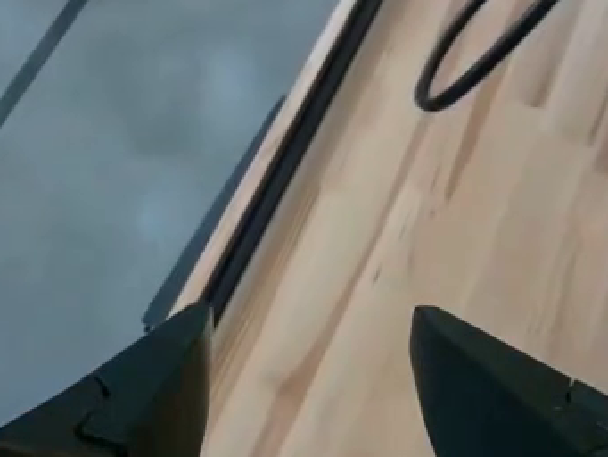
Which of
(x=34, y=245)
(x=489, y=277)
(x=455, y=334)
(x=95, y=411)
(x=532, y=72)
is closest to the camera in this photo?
(x=95, y=411)

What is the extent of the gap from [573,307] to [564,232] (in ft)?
0.207

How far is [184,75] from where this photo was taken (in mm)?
1790

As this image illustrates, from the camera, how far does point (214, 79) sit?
1.762 metres

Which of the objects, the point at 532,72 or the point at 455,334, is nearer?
the point at 455,334

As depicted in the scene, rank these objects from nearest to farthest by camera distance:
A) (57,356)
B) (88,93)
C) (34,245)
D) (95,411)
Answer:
(95,411) < (57,356) < (34,245) < (88,93)

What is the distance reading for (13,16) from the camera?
6.684ft

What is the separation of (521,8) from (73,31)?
177.0 centimetres

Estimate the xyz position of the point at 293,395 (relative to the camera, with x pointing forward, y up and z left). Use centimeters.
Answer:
(46.4, -13.4, 0.9)

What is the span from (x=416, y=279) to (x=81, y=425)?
442 mm

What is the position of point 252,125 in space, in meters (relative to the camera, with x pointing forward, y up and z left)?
(1.668, 0.296, 0.152)

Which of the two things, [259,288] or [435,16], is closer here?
[259,288]

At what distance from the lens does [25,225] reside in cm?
167.1

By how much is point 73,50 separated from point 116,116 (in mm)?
353

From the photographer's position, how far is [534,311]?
461 mm

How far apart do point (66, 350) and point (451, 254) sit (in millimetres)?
1296

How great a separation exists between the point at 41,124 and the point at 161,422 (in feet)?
6.455

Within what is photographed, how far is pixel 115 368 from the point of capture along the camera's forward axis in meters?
0.076

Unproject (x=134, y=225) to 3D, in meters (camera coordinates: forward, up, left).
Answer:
(1.609, 0.008, 0.481)

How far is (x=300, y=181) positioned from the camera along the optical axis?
54.2cm

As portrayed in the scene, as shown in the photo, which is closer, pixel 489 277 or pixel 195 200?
pixel 489 277

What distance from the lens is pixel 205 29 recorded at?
1848mm

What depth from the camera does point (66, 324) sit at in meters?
1.527
